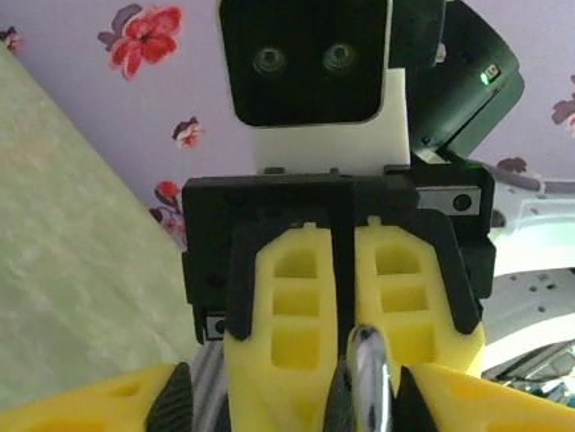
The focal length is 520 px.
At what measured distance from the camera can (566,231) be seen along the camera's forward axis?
33.5 cm

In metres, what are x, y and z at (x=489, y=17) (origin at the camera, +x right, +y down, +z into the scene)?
(0.262, -0.257, 0.663)

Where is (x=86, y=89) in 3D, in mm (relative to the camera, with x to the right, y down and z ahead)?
(-273, -172, 703)

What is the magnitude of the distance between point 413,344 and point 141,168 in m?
0.66

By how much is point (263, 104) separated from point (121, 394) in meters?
0.09

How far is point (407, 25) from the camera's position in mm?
136

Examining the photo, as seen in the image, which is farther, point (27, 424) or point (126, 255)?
point (126, 255)

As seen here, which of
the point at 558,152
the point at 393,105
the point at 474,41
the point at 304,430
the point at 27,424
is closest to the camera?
the point at 27,424

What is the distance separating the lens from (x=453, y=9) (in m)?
0.23

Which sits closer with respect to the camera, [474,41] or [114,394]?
[114,394]

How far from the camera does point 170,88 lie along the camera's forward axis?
2.291 feet

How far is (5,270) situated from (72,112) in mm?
376

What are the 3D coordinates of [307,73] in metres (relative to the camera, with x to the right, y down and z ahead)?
(0.005, -0.037, 0.133)

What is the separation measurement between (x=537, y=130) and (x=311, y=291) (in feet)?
2.20

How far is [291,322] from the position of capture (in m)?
0.12

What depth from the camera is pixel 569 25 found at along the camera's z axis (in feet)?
2.17

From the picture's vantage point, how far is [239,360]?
111mm

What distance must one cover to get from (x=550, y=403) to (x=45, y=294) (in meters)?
0.41

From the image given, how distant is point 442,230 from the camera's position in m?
0.13

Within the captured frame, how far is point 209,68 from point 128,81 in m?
0.11

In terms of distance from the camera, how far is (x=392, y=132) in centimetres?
16.6

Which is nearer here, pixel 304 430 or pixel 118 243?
pixel 304 430

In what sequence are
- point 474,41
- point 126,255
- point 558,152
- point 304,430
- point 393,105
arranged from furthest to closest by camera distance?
point 558,152
point 126,255
point 474,41
point 393,105
point 304,430
